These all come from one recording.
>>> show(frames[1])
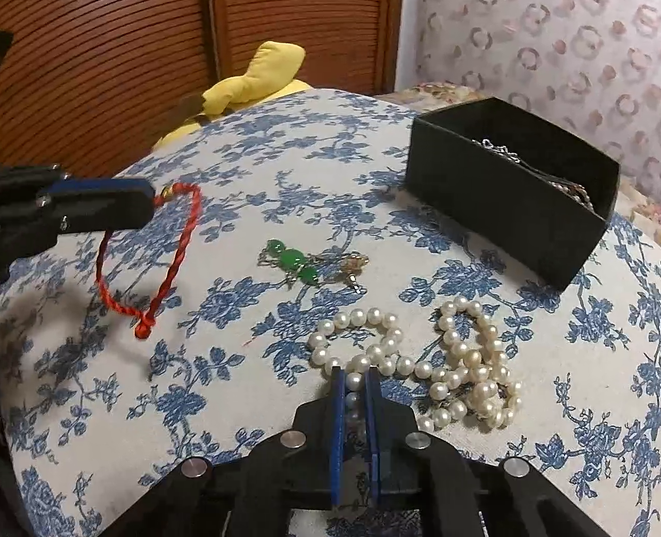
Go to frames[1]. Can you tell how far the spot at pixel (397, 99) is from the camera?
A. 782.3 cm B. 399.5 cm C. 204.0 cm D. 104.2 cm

D.

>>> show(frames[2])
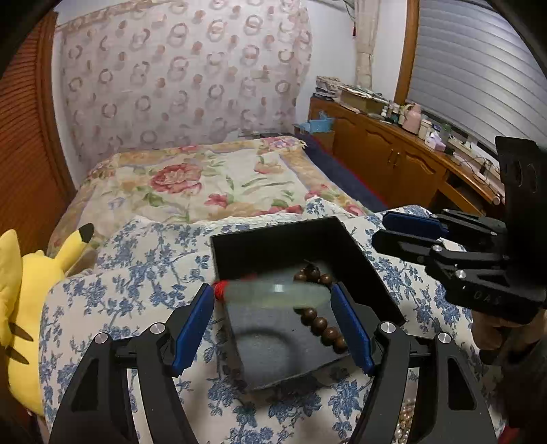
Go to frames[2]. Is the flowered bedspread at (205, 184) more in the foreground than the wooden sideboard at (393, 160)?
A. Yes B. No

A.

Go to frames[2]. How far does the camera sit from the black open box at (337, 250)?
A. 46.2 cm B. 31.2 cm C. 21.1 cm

C.

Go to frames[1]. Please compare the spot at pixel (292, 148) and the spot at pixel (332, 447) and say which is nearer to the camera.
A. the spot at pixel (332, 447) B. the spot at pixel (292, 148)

A.

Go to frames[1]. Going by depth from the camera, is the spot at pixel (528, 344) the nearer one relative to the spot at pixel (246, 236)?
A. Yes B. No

A.

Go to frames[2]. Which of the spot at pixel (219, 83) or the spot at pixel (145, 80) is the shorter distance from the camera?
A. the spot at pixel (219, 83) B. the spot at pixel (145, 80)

B.

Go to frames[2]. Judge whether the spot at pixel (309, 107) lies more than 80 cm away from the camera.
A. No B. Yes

B.

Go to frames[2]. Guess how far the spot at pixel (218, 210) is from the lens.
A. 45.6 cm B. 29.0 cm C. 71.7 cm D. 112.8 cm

C.

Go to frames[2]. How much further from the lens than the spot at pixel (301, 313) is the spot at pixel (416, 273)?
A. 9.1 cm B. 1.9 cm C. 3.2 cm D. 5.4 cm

D.

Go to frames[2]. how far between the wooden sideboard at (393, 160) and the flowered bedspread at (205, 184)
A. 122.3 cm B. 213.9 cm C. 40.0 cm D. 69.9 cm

A.

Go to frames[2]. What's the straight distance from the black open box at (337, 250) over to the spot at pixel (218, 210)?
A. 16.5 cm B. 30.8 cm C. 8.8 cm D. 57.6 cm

D.

